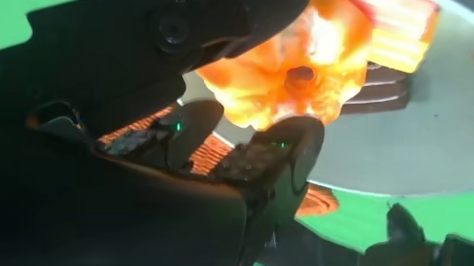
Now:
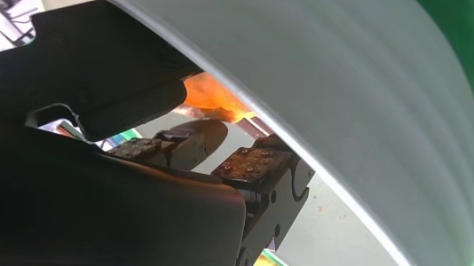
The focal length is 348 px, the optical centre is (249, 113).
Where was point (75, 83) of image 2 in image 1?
on the gripper
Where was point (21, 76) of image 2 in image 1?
on the gripper
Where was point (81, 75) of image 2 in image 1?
on the gripper
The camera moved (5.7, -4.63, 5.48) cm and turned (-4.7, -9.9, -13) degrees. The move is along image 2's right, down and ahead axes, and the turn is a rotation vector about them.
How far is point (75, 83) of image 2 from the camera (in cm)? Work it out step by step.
In image 1: it moves with the camera, so can't triangulate
Depth ≈ 9.0 cm
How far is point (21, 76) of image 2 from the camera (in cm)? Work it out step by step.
In image 1: it moves with the camera, so can't triangulate
Depth ≈ 8.3 cm
